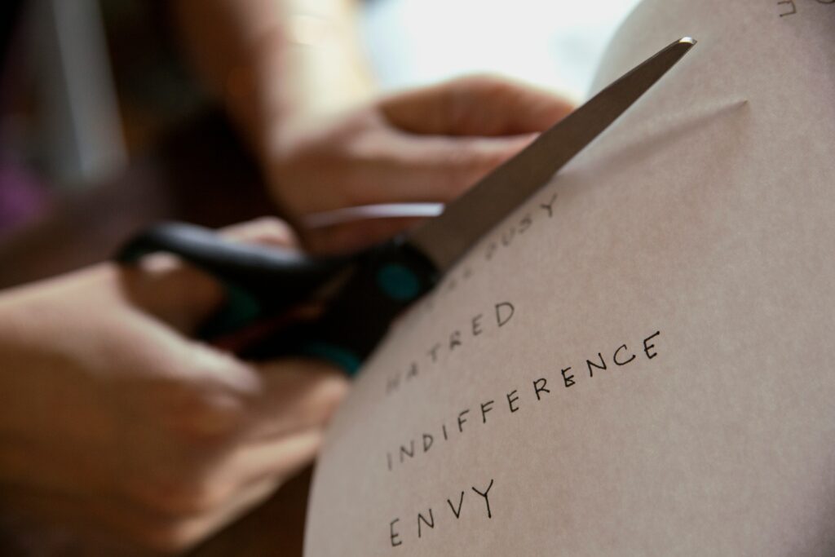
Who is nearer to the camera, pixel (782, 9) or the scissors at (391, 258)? Pixel (782, 9)
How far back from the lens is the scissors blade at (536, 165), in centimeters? 27.9 centimeters
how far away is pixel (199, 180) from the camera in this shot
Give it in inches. 18.1 inches
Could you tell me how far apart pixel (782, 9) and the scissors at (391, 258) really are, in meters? 0.127 meters
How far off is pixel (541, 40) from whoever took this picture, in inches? 18.4 inches
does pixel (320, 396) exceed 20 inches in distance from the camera No
